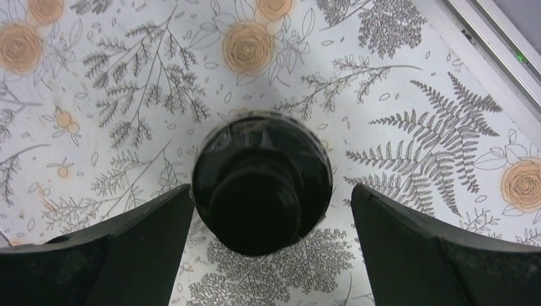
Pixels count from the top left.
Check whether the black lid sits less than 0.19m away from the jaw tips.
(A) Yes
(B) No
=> A
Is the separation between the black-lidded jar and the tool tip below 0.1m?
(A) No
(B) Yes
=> B
